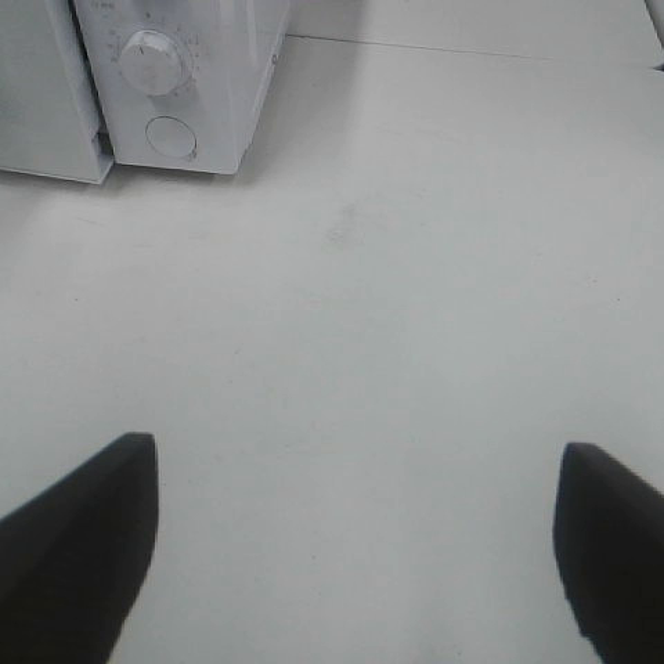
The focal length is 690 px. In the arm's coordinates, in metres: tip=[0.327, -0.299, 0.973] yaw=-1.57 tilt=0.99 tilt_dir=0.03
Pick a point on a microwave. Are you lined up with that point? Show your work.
Microwave: at (184, 85)
Where the gripper would land if lowered straight down: below the picture
Error right in the picture ≈ -0.122 m
Error up in the picture ≈ 0.348 m
Picture right, in the arm's axes = (cos(yaw), sin(yaw)) = (cos(-1.57), sin(-1.57)) = (0.001, -1.000)
Picture up, in the arm's axes = (-sin(yaw), cos(yaw)) = (1.000, 0.001)
Move = error right · picture right + error up · picture up = -0.122 · (0.001, -1.000) + 0.348 · (1.000, 0.001) = (0.348, 0.122) m
Goal = tip + move = (0.327, -0.299) + (0.348, 0.122) = (0.675, -0.177) m
Length of the move = √(0.348² + 0.122²) = 0.369 m
Lined up (within 0.02 m)? 0.369 ≥ 0.02, so no
